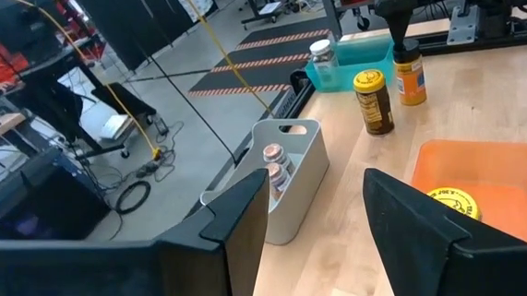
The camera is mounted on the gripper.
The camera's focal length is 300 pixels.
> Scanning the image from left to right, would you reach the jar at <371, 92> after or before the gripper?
After.
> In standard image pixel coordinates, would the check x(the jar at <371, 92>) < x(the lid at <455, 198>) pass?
Yes.
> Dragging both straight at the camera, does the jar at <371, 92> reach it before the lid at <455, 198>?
No.
